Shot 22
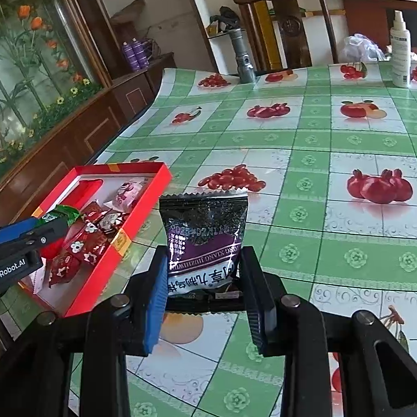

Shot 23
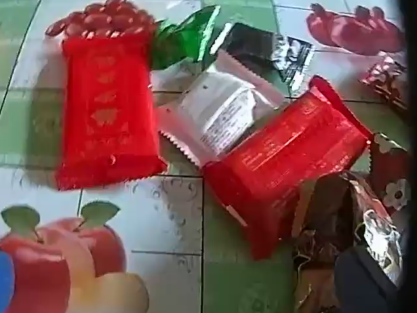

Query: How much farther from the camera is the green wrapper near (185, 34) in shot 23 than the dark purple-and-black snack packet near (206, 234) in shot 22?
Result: 13.5 cm
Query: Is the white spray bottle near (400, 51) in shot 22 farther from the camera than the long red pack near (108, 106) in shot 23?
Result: yes
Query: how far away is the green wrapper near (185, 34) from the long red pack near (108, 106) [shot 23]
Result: roughly 6.8 cm
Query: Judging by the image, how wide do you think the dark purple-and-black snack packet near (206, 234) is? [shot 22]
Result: roughly 3.6 cm
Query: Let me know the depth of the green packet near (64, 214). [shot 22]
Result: roughly 22.0 cm
